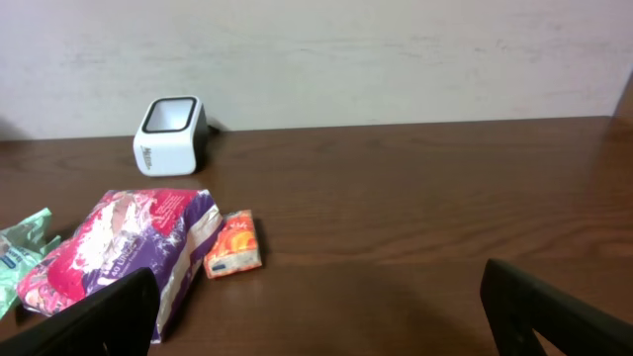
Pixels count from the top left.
In the gripper's forward direction, the gap from the tips to the crinkled teal packet seen at (25, 247) measures 168 mm.
From the end effector fingertips to the orange Kleenex packet seen at (231, 257) it is 218 mm.
Laterally, the crinkled teal packet seen at (25, 247) lies away from the gripper tips by 270 mm to the left.
